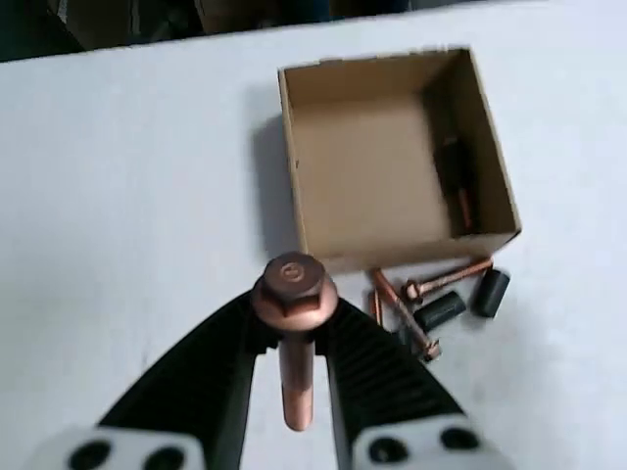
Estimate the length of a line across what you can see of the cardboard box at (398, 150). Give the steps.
Physical size ≈ 16.7 cm
Opposite edges: (388, 57), (412, 261)
Apparent size = √((412 - 388)² + (261 - 57)²) = 205 px
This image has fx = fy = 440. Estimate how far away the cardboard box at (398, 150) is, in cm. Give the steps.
Depth = focal length × physical size / apparent size = 440 × 16.7 / 205 = 35.8 cm
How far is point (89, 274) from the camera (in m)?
0.35
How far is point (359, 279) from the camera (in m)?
0.35
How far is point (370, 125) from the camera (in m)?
0.40
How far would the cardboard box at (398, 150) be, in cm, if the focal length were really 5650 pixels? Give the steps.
Depth = focal length × physical size / apparent size = 5650 × 16.7 / 205 = 460.3 cm
